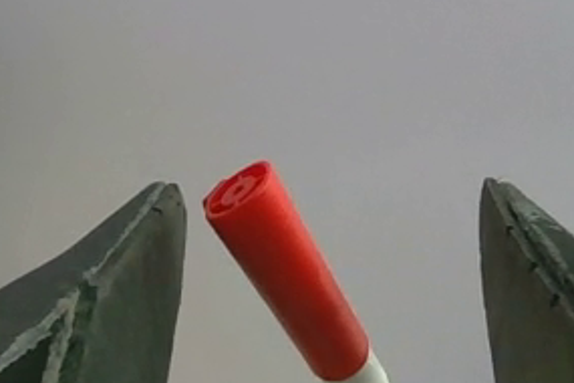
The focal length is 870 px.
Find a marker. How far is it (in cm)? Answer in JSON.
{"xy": [254, 220], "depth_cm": 12.6}
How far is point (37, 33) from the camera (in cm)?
88.6
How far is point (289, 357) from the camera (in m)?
0.82
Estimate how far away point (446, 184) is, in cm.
80.3
